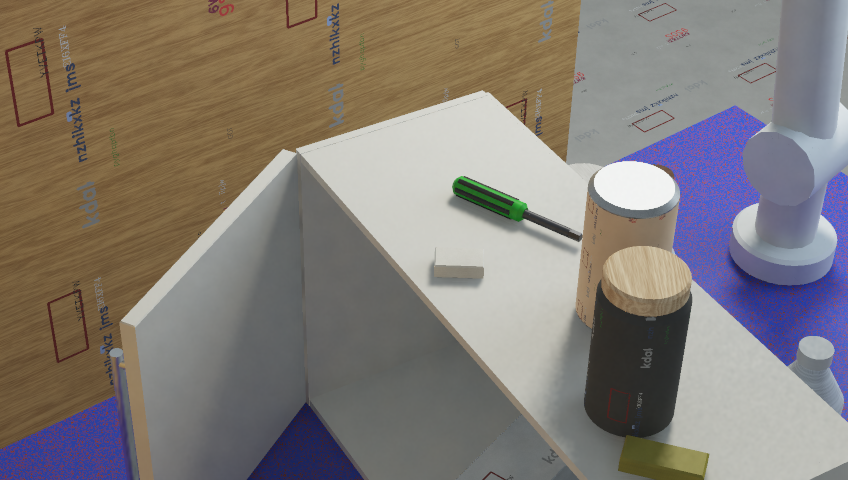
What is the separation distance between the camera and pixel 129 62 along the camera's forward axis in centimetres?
176.4

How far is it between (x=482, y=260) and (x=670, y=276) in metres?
0.226

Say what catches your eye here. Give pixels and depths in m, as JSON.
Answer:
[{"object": "block", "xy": [661, 460], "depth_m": 1.094}]

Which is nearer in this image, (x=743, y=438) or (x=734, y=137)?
(x=743, y=438)

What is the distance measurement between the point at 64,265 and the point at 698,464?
98.0 cm

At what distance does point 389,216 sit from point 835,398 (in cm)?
42.0

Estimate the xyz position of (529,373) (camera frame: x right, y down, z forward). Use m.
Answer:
(0.077, 0.097, 1.178)

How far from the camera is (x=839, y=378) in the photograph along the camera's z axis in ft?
5.313

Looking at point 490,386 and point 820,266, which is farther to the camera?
point 820,266

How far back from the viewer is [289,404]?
5.042 feet

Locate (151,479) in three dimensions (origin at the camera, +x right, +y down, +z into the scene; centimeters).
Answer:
(-22.2, 19.5, 131.5)

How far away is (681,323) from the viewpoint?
106.7 centimetres

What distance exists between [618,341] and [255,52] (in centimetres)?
90.7

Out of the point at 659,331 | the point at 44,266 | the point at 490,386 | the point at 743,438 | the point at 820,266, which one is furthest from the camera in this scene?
the point at 44,266

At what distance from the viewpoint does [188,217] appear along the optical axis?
76.40 inches

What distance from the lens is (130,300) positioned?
6.405 feet

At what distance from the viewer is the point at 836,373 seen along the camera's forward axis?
1.625m

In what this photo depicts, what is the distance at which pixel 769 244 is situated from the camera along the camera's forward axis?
1.729 metres
